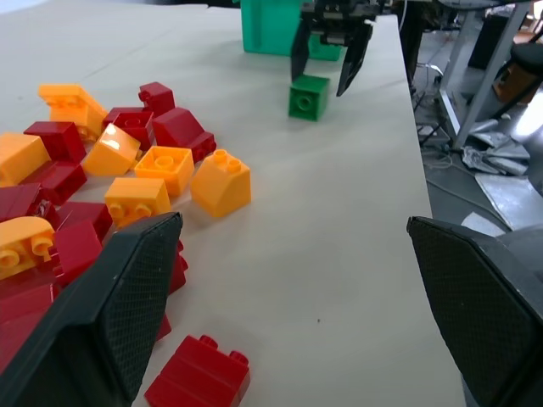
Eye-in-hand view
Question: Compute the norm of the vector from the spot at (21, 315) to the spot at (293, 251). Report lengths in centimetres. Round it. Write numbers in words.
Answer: thirteen centimetres

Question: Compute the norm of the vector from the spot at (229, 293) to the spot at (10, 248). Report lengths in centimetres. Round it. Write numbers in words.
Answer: eleven centimetres

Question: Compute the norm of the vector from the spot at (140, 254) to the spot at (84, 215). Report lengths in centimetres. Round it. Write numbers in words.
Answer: fifteen centimetres

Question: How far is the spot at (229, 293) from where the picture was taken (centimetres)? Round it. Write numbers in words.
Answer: seventeen centimetres

